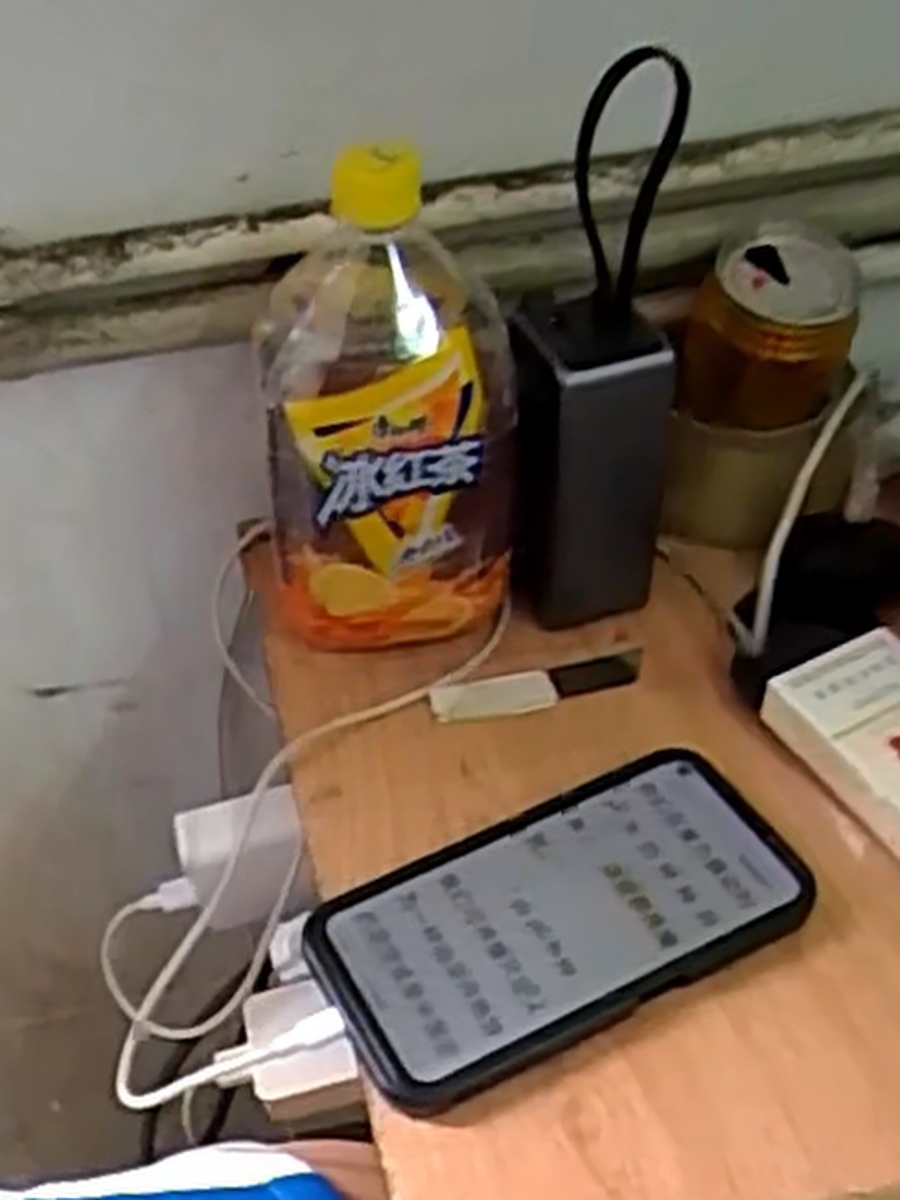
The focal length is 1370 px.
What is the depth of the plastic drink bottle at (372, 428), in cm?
54.1
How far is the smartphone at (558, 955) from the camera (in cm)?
46.9
